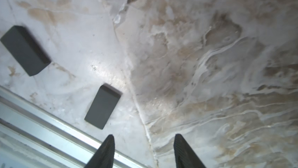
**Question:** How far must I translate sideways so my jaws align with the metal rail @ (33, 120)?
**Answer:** 14.5 centimeters to the left

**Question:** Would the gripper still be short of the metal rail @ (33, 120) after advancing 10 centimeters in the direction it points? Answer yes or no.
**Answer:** no

